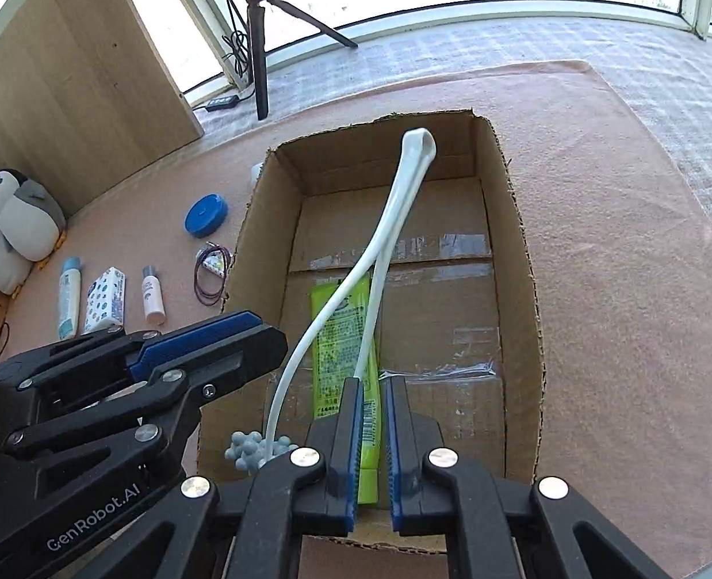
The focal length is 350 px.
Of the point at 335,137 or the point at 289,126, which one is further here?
the point at 289,126

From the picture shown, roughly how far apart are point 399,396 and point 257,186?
0.20 meters

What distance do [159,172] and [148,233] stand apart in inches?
5.30

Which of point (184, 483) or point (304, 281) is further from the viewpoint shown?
point (304, 281)

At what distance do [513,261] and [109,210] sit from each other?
0.59m

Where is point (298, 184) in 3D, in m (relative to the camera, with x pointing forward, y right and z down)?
(0.298, -0.050, -0.092)

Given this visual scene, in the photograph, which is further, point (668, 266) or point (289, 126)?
point (289, 126)

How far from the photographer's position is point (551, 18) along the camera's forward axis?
0.39 metres

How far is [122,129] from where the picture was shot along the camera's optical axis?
434 millimetres

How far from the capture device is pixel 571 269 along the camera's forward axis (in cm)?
21.4

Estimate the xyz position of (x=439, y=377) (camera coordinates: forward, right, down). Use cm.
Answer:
(20.7, 5.0, 5.3)

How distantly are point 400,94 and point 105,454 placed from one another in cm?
41.1

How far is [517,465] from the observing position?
0.15 metres

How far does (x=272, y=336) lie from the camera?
13.2 centimetres

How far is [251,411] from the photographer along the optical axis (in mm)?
215

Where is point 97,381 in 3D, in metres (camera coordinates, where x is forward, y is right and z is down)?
(0.110, -0.104, 0.036)

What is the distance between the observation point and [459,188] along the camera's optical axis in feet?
0.87

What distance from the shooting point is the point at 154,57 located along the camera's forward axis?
35.4 centimetres

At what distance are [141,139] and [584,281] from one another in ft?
1.98

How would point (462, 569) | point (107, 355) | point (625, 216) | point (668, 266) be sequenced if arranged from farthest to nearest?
point (625, 216) → point (668, 266) → point (107, 355) → point (462, 569)

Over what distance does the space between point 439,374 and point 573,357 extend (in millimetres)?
88

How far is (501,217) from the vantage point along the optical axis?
205mm

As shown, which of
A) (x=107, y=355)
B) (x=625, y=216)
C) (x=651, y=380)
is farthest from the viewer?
(x=625, y=216)
